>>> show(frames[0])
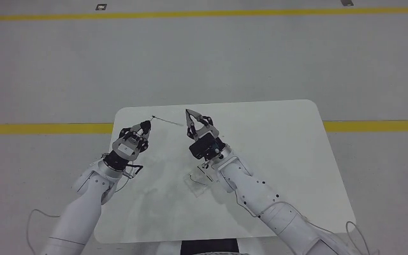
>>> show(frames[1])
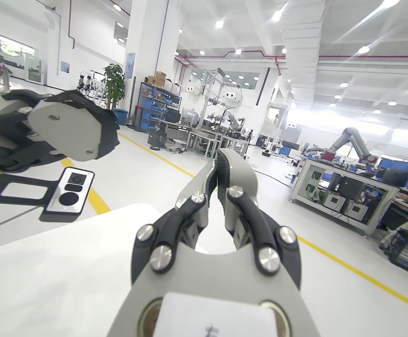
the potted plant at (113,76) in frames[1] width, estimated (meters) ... 0.6
